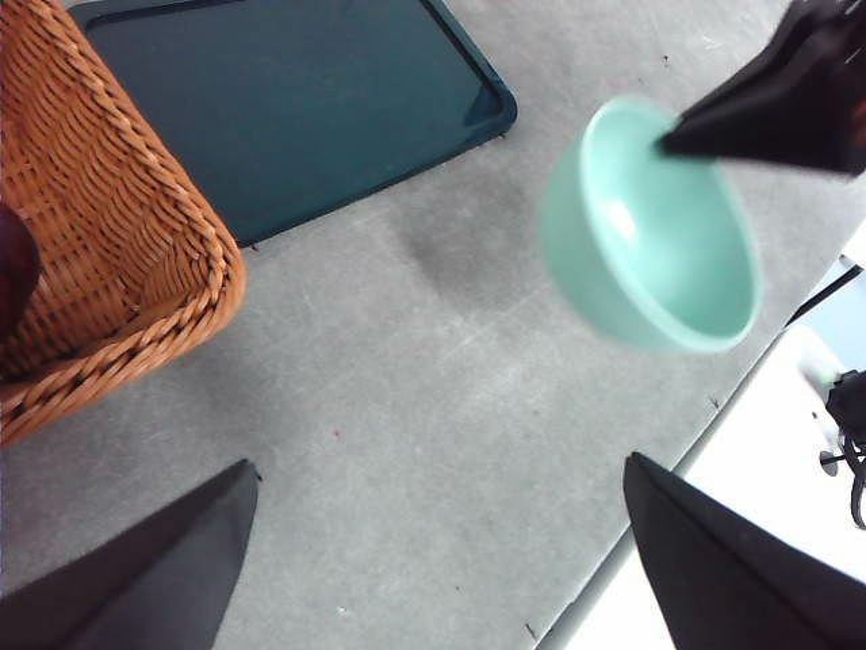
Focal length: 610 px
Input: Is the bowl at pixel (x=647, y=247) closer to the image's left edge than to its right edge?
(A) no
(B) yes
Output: A
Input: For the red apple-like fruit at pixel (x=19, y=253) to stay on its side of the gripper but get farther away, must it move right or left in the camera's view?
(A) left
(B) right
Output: A
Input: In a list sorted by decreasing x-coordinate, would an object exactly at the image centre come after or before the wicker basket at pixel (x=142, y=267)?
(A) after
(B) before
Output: B
